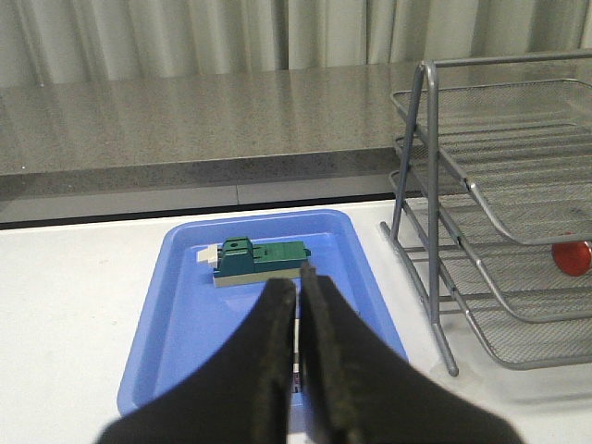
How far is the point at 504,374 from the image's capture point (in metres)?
0.436

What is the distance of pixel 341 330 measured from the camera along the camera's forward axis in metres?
0.083

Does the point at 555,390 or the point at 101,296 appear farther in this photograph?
the point at 101,296

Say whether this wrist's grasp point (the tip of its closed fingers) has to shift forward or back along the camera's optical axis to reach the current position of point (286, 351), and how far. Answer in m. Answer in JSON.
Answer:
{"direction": "back", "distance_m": 0.031}

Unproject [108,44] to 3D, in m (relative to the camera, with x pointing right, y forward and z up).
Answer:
(-0.440, 1.075, 0.370)

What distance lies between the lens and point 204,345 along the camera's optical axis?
0.481 m

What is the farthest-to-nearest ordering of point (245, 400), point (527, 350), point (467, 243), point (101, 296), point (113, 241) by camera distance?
point (113, 241)
point (101, 296)
point (527, 350)
point (467, 243)
point (245, 400)

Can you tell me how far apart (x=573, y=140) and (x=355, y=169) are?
28.5cm

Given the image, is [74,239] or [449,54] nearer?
[74,239]

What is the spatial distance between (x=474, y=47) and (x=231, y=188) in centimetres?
82.1

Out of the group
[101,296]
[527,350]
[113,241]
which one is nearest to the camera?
[527,350]

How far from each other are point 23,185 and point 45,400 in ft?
1.202

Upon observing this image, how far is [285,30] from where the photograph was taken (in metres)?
1.096

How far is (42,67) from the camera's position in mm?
1148

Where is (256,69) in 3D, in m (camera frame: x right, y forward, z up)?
(-0.100, 1.132, 0.330)

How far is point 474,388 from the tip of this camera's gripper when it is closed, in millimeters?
374

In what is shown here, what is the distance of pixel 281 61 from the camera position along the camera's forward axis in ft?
3.693

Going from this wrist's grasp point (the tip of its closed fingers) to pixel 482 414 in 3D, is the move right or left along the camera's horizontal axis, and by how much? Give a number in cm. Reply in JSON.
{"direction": "right", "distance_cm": 2.3}

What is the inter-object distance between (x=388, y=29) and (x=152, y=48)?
0.567 meters

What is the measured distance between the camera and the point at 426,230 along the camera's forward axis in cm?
52.0

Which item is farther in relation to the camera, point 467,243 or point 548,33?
point 548,33

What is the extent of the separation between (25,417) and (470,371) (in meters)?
0.415

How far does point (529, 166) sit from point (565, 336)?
0.180 metres

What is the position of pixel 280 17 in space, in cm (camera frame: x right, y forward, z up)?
(-3.9, 108.0, 43.8)

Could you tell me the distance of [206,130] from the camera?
0.789 metres

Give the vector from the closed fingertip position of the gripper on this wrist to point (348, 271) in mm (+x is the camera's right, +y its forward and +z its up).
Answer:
(64, 450, -52)

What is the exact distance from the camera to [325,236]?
64.8cm
